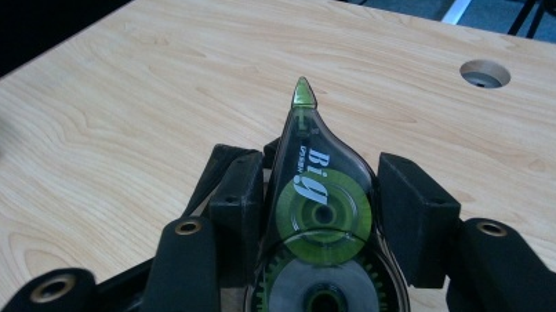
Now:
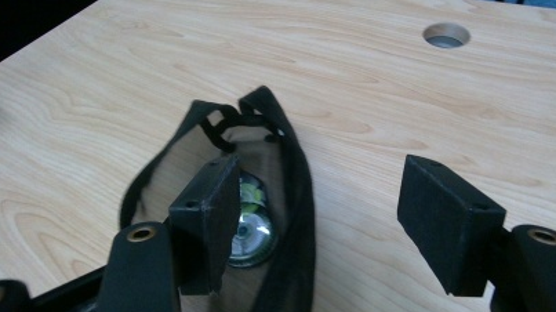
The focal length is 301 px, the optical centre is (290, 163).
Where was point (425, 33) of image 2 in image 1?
[462, 70]
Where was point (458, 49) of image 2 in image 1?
[499, 90]
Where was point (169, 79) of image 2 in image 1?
[191, 104]
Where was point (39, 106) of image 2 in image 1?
[52, 126]
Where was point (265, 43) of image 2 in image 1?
[294, 70]
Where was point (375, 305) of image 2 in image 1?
out of view
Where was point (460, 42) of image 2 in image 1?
[499, 82]
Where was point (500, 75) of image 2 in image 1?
[546, 122]
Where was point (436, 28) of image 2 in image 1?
[474, 65]
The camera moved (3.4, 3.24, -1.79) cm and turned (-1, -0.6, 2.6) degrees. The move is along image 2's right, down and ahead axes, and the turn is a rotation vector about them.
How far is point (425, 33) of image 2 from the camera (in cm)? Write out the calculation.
Match in image 1: (462, 70)
Lens distortion: small
Corrected for the turn = (462, 70) rotated by (1, 0.6, -2.6) degrees = (463, 56)
Parallax in x = 463 - 425 = 38 px
Pixels from centre = 463 - 290 = 173 px
Depth = (focal length × move right - pixels from centre × move ahead) / parallax = (301 × 3.4 - 173 × (-1.79)) / 38 = (1023.4 - (-309.67)) / 38 = 1333.07 / 38 = 35.1 cm
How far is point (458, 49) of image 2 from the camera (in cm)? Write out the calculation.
Match in image 1: (499, 90)
Lens distortion: small
Corrected for the turn = (499, 90) rotated by (1, 0.6, -2.6) degrees = (501, 74)
Parallax in x = 501 - 458 = 43 px
Pixels from centre = 501 - 290 = 211 px
Depth = (focal length × move right - pixels from centre × move ahead) / parallax = (301 × 3.4 - 211 × (-1.79)) / 43 = (1023.4 - (-377.69)) / 43 = 1401.09 / 43 = 32.6 cm
